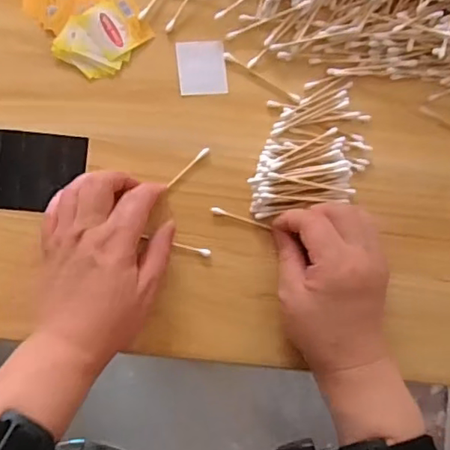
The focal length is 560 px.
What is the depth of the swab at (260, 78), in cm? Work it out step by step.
Endpoints: (222, 56), (298, 103)
Actual span: about 7.3 cm
Apparent span = sqrt((298 - 222)^2 + (103 - 56)^2) = 89 px
Depth = focal length * actual span / apparent span = 560 * 7.3 / 89 = 45.9 cm
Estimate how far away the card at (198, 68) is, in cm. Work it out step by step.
Endpoints: (201, 41), (201, 96)
Actual span: about 4.5 cm
Apparent span = 96 - 41 = 55 px
Depth = focal length * actual span / apparent span = 560 * 4.5 / 55 = 45.8 cm
